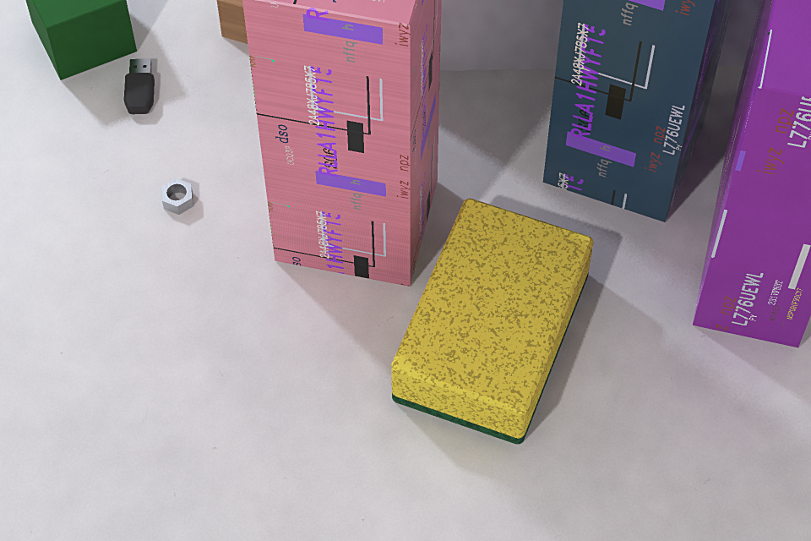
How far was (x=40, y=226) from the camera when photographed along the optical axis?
0.953m

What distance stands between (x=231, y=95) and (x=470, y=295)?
20.5cm

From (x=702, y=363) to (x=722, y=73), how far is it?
7.45 inches

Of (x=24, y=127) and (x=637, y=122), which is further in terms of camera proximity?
(x=24, y=127)

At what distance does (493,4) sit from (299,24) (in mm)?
219

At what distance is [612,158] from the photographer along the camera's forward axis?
92.4 cm

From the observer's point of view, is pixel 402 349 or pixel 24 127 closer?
pixel 402 349

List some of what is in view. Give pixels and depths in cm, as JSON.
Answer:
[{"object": "USB stick", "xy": [139, 87], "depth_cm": 98.9}, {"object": "sponge", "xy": [492, 320], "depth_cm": 88.0}]

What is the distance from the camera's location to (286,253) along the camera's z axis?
0.931m

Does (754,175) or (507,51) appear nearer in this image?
(754,175)

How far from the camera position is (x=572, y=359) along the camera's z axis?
91.0 cm

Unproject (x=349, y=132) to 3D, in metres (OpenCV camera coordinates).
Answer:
(-0.026, -0.064, 0.825)

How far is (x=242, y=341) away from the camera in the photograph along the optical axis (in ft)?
3.005

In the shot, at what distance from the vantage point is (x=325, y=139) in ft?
2.735

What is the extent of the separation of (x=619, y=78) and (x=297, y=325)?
8.24 inches

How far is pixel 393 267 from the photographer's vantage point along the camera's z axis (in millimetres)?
919

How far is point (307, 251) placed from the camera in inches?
36.40

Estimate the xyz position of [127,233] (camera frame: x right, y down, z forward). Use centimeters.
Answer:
(-14.9, -2.0, 95.0)
